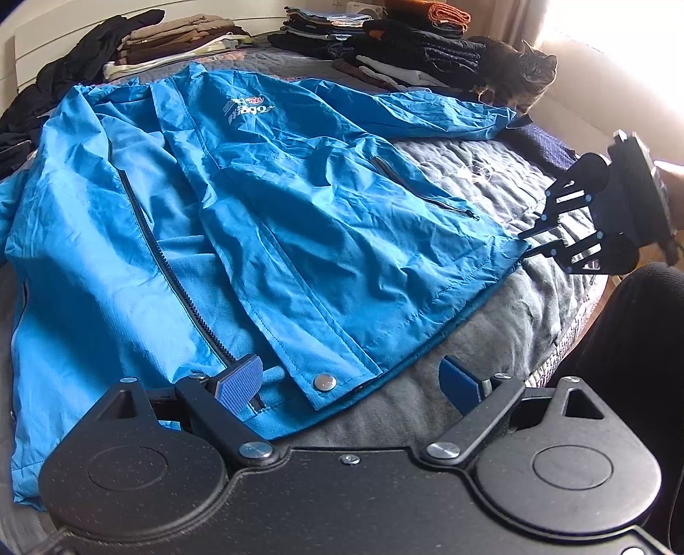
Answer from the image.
1. Please compare the tabby cat at 522,72 and the spot at pixel 259,127 and say which is nearer to the camera. Tell me briefly.
That's the spot at pixel 259,127.
2. Could you estimate how far the spot at pixel 273,316 is from the camera in inches? Tell me briefly.
About 10.0 inches from the camera.
3. Need depth of the blue zip jacket at 239,205 from the camera. In inches, please. Tell me briefly.
It's 12.9 inches away.
4. Which of the spot at pixel 581,191 or the spot at pixel 201,163 is the shorter distance from the camera? Tell me briefly.
Closer: the spot at pixel 581,191
5. What's the straight distance from the blue zip jacket at 239,205 over to the spot at pixel 443,442 in inches? Tell me briefly.
Best guess: 12.7 inches.
6. Is it the spot at pixel 286,227 or the spot at pixel 443,442 that's farther from the camera? Tell me briefly.
the spot at pixel 286,227
7. Range to the grey quilted bed at 491,323 in inches? Tell me briefly.
10.8 inches or so.
